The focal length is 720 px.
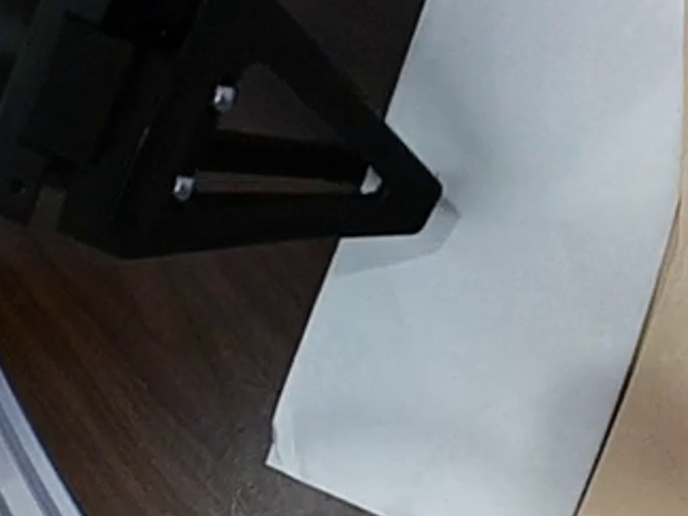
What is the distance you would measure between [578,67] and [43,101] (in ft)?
0.502

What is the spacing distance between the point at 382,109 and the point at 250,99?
0.060 metres

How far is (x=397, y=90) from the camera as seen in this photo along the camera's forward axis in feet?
0.793

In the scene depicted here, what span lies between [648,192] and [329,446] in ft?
0.403

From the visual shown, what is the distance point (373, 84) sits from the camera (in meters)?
0.250

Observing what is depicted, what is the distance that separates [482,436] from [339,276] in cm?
7.1

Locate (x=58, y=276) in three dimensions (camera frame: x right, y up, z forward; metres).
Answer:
(-0.134, -0.010, 0.323)

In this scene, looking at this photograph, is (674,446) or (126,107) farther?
(674,446)

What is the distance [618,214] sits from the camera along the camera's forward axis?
190mm

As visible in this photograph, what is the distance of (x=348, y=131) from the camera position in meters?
0.162

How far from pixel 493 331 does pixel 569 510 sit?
0.055m

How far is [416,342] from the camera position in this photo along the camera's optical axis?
8.48 inches

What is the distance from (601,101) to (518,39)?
0.124 feet

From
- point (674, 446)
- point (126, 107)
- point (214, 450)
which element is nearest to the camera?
point (126, 107)

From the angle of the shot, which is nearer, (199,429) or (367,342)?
(367,342)

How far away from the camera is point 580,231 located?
195 mm

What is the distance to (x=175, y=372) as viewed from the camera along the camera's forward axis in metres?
0.267

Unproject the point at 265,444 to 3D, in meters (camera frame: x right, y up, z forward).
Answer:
(-0.027, -0.063, 0.237)

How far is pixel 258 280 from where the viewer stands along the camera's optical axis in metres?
0.256

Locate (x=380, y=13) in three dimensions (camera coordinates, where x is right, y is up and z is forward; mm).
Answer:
(13, 90, 257)

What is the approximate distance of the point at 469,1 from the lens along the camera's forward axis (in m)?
0.234

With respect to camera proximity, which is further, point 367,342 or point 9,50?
point 367,342

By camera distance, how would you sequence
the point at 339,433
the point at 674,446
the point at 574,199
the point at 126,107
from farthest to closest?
the point at 339,433
the point at 574,199
the point at 674,446
the point at 126,107
